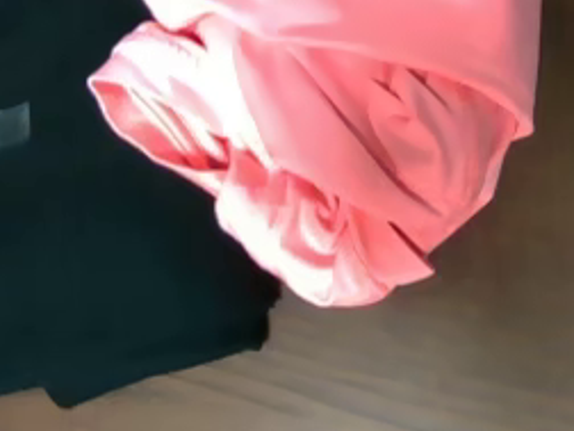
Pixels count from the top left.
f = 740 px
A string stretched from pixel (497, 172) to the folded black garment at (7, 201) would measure 0.170 metres.
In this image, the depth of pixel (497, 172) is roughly 0.267 metres.
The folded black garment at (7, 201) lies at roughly 0.280 metres from the camera.
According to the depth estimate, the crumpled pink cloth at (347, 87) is 0.254 metres from the camera.
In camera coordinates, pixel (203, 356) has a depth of 0.279 metres.
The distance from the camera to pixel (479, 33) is 0.255 metres.
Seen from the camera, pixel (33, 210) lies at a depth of 0.278 metres.
